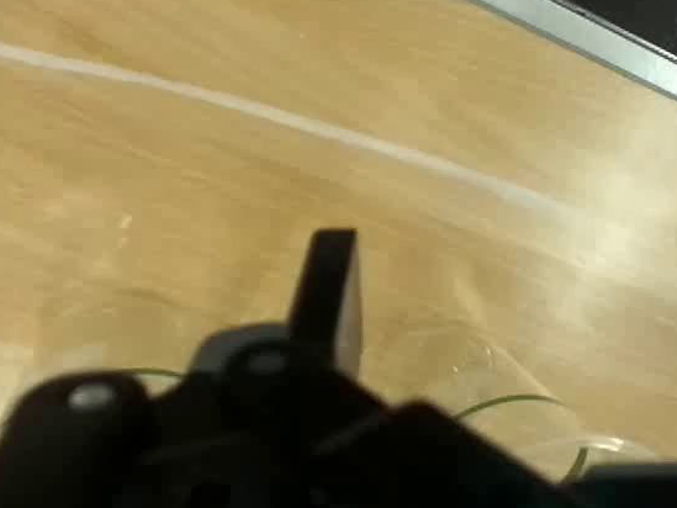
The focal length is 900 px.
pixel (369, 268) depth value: 30.7 centimeters
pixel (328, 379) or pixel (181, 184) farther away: pixel (181, 184)
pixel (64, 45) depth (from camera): 27.0 centimeters
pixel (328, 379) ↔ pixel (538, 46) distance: 20.8 centimeters
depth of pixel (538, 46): 28.7 centimeters
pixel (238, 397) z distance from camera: 10.6 centimeters
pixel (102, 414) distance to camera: 10.2 centimeters
